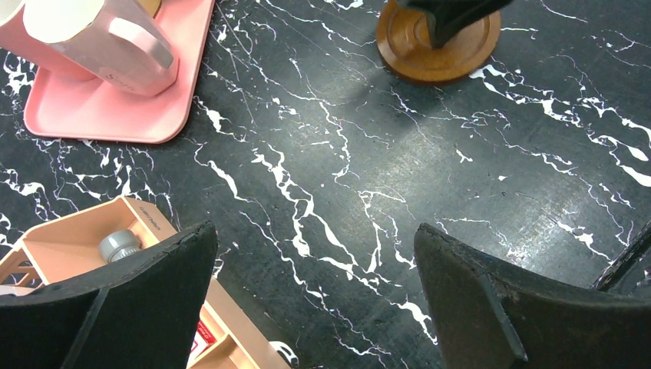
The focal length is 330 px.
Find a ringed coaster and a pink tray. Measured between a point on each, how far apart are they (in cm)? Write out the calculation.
Ringed coaster: at (427, 65), depth ~ 29.8 cm
Pink tray: at (87, 111), depth ~ 38.4 cm
Offset in the image plane ~ 37.0 cm
Depth offset = 38.4 - 29.8 = 8.6 cm
Distance = sqrt(offset in the image plane**2 + depth offset**2) = sqrt(37.0**2 + 8.6**2) = 38.0 cm
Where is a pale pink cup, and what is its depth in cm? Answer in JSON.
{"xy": [19, 44], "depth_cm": 31.2}
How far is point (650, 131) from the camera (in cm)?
25.6
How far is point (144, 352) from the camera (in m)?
0.087
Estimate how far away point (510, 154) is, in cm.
27.4
